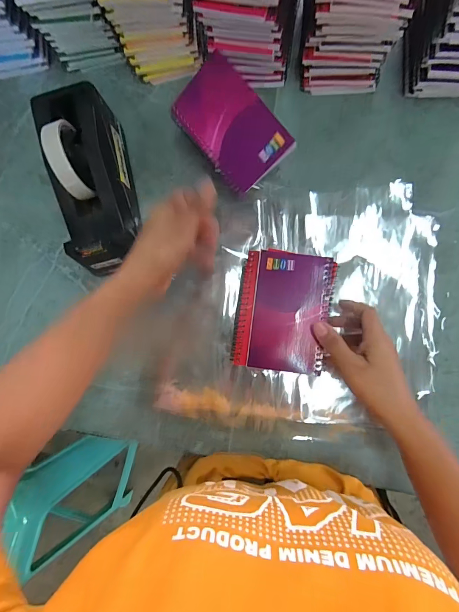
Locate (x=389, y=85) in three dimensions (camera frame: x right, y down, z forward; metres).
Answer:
(0.208, -0.288, 0.439)

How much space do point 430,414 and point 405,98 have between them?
39.5cm

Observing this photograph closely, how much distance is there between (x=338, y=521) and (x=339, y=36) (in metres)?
0.482

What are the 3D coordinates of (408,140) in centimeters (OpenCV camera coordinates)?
(22.6, -20.9, 42.5)

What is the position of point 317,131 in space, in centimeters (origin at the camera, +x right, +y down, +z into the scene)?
(11.6, -22.9, 44.3)

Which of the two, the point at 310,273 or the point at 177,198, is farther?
the point at 310,273

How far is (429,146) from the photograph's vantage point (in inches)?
16.52

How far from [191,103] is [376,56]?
0.749 ft

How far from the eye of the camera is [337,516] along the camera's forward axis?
232 millimetres

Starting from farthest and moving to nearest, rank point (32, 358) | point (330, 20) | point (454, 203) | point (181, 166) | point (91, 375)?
1. point (181, 166)
2. point (454, 203)
3. point (330, 20)
4. point (91, 375)
5. point (32, 358)

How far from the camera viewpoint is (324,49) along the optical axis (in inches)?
15.73

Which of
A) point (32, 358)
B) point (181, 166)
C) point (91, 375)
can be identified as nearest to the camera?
point (32, 358)

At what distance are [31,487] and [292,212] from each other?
2.795 feet

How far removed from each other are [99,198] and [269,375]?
0.298 metres

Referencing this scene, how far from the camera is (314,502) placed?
0.825 ft

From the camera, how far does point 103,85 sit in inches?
19.04

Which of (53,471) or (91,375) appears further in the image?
(53,471)

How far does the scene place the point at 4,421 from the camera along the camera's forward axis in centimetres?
25.6

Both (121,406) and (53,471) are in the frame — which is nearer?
(121,406)

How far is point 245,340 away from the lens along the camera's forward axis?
0.373 metres

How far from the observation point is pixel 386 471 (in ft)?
1.274

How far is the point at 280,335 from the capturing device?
372 millimetres

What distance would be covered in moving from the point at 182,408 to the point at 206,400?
0.033 meters
